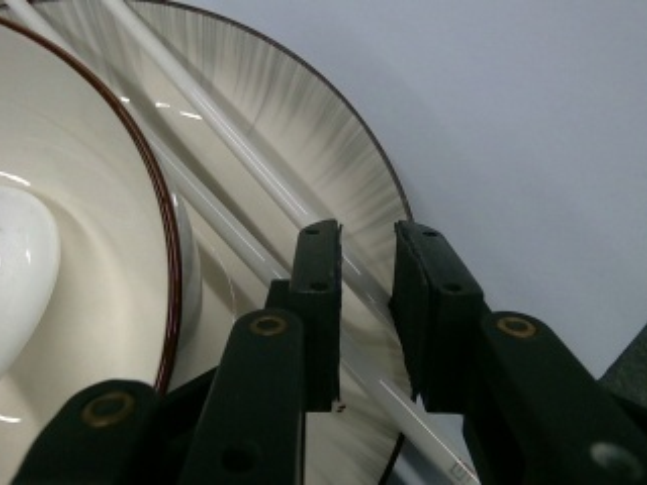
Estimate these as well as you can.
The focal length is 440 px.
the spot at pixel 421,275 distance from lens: 8.2 centimetres
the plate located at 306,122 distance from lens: 13.9 centimetres
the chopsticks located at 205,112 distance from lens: 14.5 centimetres
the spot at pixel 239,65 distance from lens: 14.0 centimetres
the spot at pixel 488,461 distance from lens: 6.6 centimetres
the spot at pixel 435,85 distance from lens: 17.1 centimetres
